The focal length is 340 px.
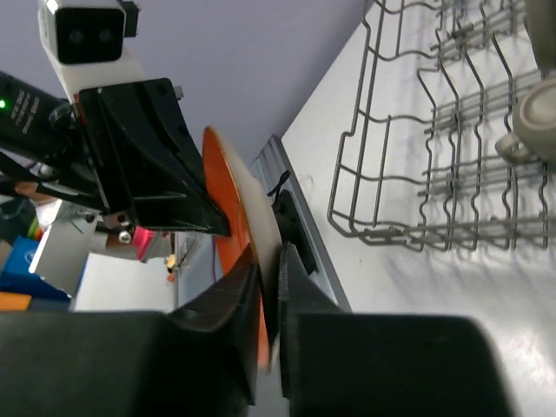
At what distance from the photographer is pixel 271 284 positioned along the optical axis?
0.375 feet

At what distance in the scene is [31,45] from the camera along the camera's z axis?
61.1cm

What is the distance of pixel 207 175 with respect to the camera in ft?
0.676

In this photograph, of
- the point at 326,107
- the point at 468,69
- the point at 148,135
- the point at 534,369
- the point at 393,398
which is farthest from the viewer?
the point at 326,107

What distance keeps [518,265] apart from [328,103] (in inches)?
17.89

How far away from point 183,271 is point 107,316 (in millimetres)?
1118

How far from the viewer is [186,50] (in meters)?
0.652

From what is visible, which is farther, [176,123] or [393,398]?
[176,123]

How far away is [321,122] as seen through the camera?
65.8cm

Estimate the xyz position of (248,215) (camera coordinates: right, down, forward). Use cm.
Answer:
(-1.3, 0.3, 12.4)

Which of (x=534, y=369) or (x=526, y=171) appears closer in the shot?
(x=534, y=369)

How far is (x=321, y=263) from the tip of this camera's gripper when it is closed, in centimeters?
37.5

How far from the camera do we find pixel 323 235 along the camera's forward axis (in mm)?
541

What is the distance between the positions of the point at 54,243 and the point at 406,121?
0.940 metres

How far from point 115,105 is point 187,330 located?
21.5 cm

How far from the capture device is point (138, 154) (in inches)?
9.12

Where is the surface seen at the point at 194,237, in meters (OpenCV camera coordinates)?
(-0.296, 0.099, 1.113)

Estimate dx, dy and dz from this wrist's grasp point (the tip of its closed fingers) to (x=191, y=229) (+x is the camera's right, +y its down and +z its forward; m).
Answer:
(-0.055, -0.004, 0.073)

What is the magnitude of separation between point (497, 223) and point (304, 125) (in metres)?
0.467

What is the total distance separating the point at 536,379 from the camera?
0.865 ft

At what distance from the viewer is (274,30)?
2.172 feet

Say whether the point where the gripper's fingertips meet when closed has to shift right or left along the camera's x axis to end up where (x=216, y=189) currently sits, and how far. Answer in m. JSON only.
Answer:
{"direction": "left", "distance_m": 0.035}

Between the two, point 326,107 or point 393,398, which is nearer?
point 393,398

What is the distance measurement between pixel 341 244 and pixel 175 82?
47.1cm

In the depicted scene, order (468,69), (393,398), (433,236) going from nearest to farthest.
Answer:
(393,398) → (433,236) → (468,69)

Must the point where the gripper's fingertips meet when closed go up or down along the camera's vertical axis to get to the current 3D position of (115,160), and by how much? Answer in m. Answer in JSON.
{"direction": "up", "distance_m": 0.051}

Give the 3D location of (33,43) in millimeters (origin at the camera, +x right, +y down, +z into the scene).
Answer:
(-451, -294, 605)
